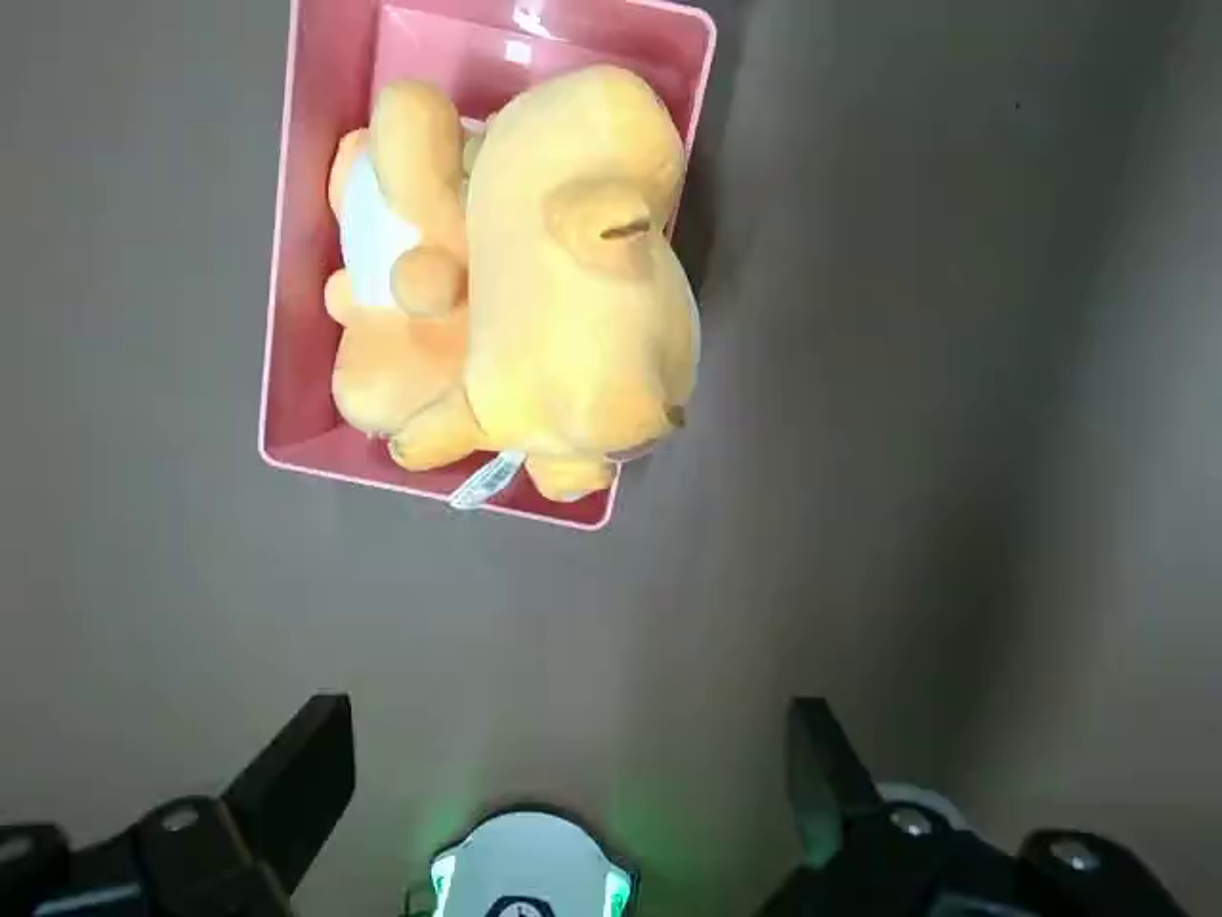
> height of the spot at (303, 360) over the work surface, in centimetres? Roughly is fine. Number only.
6
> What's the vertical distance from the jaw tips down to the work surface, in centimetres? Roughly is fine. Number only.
43
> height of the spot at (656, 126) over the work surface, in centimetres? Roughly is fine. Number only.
13
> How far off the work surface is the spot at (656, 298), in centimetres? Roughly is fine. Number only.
20
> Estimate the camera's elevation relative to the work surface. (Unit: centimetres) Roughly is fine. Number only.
57
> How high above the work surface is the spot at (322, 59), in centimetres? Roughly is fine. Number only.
7
